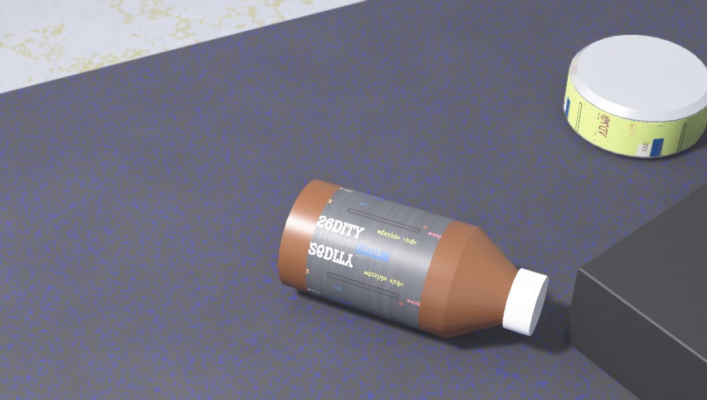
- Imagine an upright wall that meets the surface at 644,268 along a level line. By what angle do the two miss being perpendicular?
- Around 0 deg.
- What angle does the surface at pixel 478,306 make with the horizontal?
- Around 71 deg.
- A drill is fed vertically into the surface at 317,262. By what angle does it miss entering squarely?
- Around 68 deg.
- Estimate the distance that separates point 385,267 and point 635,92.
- Around 21.4 centimetres.
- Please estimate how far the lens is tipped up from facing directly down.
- Around 48 deg.
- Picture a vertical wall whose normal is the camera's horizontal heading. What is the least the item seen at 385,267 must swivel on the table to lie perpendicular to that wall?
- Around 67 deg.
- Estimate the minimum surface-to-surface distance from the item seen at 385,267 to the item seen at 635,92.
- Around 13.4 centimetres.
